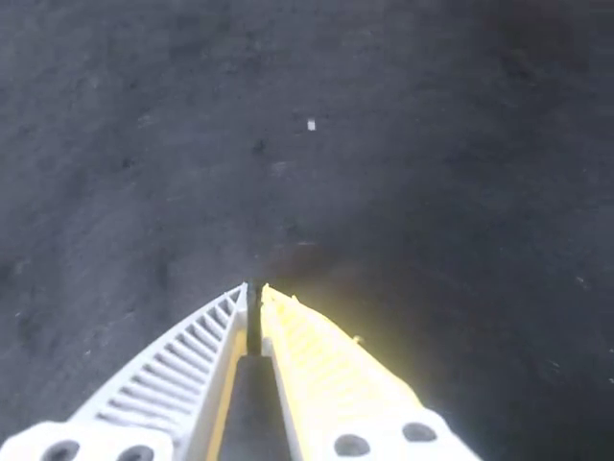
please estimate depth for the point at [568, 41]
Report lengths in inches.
around 5.4in
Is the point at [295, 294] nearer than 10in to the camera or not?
yep
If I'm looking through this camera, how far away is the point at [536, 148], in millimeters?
around 135mm
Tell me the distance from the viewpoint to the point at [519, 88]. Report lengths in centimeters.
around 13.7cm
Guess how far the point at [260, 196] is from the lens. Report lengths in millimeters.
around 139mm
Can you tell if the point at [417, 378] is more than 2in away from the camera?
yep
